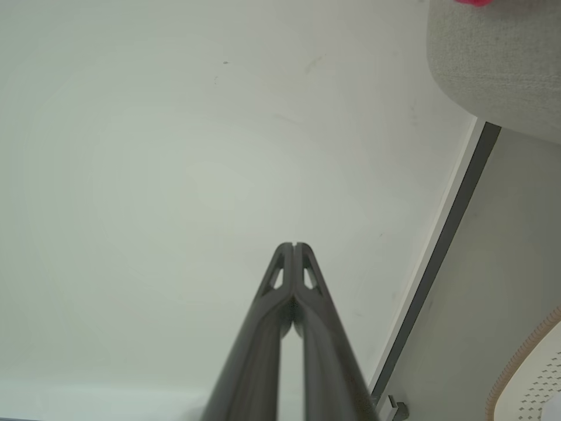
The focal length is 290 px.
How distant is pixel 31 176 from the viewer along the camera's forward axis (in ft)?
2.067

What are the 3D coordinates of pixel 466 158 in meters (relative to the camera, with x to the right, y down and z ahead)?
(0.414, -0.117, 0.621)

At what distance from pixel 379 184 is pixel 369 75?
0.756ft

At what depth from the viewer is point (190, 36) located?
537 millimetres

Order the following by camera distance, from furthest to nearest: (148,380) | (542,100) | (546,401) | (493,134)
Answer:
(148,380), (493,134), (546,401), (542,100)

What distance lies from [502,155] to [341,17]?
1.446ft

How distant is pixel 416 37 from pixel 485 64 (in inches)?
14.32

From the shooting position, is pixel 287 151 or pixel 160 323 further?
pixel 160 323

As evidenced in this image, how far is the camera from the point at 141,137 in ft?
1.996

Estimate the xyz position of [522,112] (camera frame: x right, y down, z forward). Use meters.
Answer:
(0.204, -0.084, 0.230)

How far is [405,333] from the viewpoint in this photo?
863mm

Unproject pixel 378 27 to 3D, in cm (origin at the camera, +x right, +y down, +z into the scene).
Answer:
(17.8, -33.4, 52.9)

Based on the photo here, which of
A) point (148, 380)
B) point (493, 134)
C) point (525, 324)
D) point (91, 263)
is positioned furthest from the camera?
point (148, 380)

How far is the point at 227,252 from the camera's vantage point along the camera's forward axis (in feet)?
2.410

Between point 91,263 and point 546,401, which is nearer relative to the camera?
point 546,401

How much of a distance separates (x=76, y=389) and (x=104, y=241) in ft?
2.151

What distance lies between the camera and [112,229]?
0.696 meters

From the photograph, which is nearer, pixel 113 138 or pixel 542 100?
pixel 542 100

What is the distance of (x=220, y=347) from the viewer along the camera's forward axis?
886 mm

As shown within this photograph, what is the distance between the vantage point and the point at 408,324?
84.6 cm

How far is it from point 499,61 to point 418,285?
677mm

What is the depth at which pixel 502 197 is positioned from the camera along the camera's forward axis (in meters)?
0.584

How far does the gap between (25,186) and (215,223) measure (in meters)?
0.411
